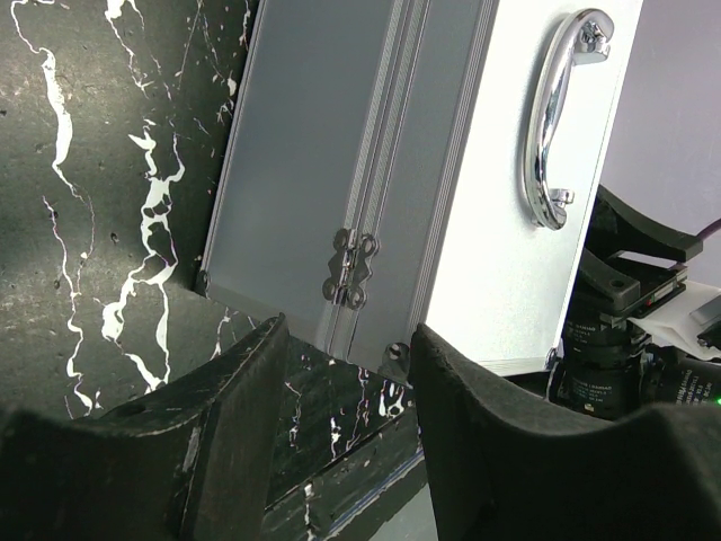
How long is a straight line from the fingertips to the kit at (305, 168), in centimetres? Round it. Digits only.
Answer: 7
